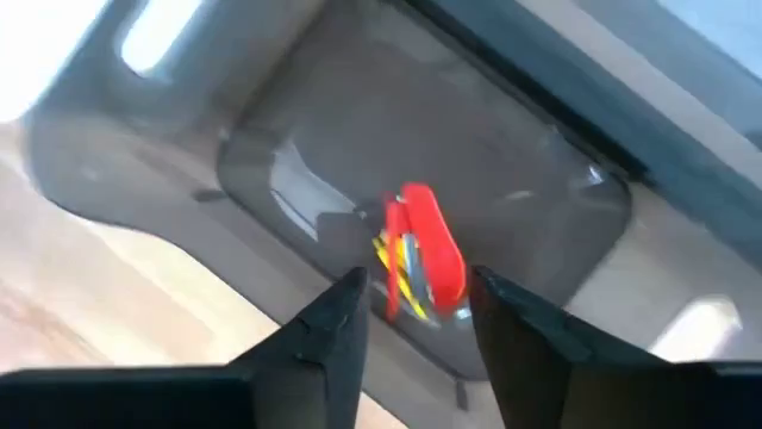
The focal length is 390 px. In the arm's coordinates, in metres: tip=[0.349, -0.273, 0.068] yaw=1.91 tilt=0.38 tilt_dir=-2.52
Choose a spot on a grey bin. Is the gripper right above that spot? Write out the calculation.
Grey bin: at (500, 155)
Where the gripper would land: (427, 255)
Error right in the image ~ 0.032 m
Error up in the image ~ 0.047 m
Image right, in the arm's axes = (cos(yaw), sin(yaw)) = (cos(1.91), sin(1.91)) = (-0.333, 0.943)
Image up, in the arm's axes = (-sin(yaw), cos(yaw)) = (-0.943, -0.333)
Move = error right * image right + error up * image up = 0.032 * (-0.333, 0.943) + 0.047 * (-0.943, -0.333) = (-0.055, 0.015) m
Target = tip + move = (0.349, -0.273) + (-0.055, 0.015) = (0.294, -0.258) m
Distance to move = sqrt((-0.055)**2 + 0.015**2) = 0.057 m
Lined up (within 0.02 m)? 0.057 >= 0.02, so no
